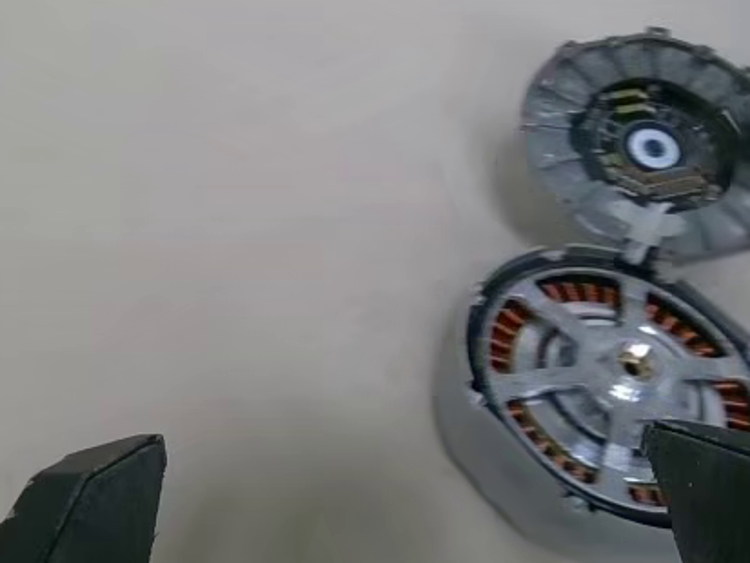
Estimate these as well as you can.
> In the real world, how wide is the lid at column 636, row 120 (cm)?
Maybe 6.3 centimetres.
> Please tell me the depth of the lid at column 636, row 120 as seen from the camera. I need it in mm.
Roughly 212 millimetres.
